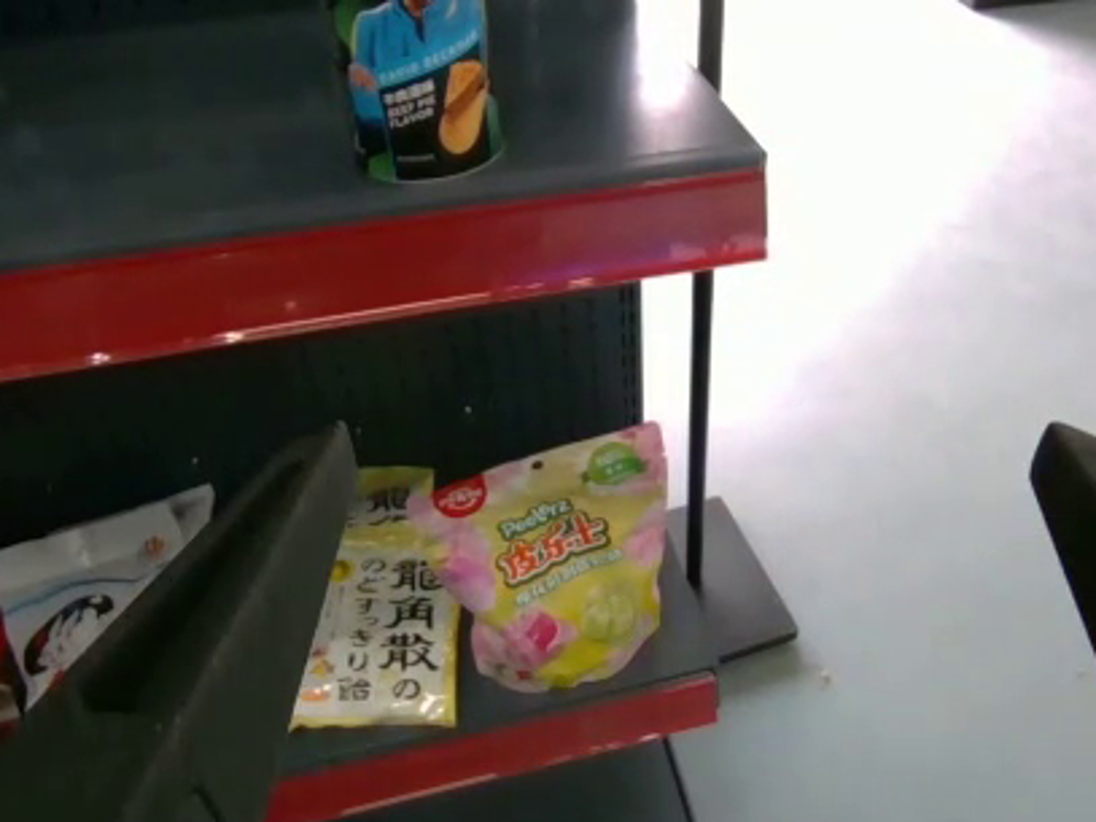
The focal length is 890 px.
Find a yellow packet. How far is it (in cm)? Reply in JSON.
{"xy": [545, 529], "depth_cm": 62.1}
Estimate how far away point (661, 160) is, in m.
0.40
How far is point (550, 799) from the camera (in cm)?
110.8
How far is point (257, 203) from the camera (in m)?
0.37
